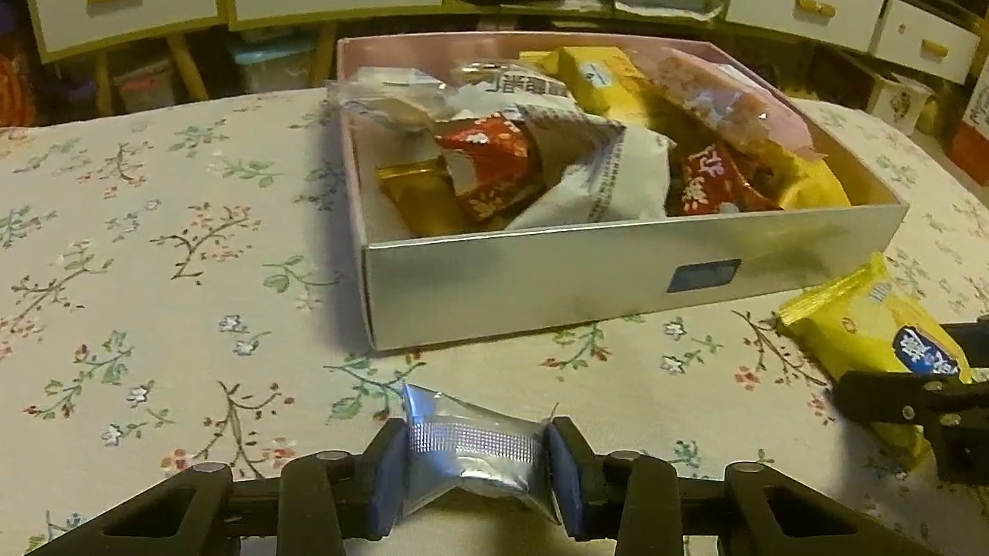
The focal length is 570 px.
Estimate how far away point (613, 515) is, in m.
0.098
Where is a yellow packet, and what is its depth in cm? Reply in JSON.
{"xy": [854, 323], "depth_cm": 19.3}
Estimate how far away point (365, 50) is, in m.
0.302
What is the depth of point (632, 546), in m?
0.072
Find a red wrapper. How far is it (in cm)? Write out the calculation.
Location: (488, 156)
Edge pixels: (477, 121), (507, 206)
Size in the image = √((507 - 477)² + (206 - 121)²) = 90 px
Real size ≈ 3.5 cm
Depth = focal length · real size / size in the image = 570 · 3.5 / 90 = 22.2 cm
